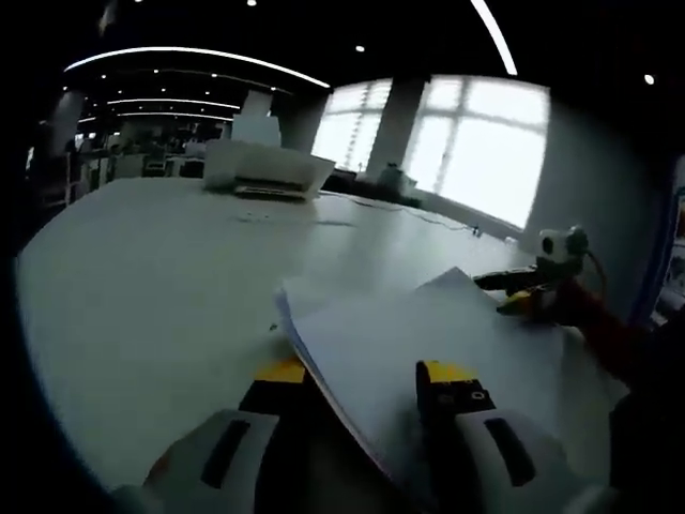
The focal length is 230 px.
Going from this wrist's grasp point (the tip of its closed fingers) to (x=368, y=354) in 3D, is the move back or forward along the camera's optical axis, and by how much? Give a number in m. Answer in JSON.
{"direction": "forward", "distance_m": 0.022}

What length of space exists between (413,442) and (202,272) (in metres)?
0.211

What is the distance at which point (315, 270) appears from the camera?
9.77 inches

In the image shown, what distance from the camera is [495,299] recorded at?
0.304 meters

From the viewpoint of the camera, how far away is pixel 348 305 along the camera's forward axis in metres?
0.199

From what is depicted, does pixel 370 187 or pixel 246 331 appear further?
pixel 370 187

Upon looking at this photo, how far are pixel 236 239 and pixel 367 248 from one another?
0.688ft

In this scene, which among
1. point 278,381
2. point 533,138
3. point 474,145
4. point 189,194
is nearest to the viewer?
point 278,381

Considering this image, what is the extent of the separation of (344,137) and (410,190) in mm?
1961

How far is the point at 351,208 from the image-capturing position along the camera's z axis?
2.505 ft

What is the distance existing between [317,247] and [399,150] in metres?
2.931

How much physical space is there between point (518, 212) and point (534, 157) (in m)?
0.641

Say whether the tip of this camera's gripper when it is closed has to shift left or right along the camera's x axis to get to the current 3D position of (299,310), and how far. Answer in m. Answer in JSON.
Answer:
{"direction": "left", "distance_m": 0.047}

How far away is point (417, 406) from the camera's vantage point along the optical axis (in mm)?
101

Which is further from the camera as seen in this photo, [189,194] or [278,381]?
[189,194]

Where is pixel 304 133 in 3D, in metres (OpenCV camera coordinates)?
(-1.287, -2.814, 4.441)

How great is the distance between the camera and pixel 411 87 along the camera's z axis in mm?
2559

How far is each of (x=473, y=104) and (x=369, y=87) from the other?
77.88 inches

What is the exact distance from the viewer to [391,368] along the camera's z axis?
13.7 centimetres

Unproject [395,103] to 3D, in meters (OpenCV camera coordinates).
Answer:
(0.508, -2.302, 2.770)

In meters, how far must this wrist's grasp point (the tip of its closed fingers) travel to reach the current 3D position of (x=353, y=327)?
0.047

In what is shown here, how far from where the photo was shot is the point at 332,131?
12.423ft

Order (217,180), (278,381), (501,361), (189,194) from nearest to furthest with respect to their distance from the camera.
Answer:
(278,381), (501,361), (189,194), (217,180)

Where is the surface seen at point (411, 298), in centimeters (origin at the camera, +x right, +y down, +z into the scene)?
(5.6, 4.5, 24.4)

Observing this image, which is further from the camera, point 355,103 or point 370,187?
point 355,103

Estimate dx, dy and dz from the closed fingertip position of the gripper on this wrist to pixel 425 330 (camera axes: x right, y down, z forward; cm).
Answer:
(6.0, 1.5, 6.6)

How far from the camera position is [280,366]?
3.78 inches
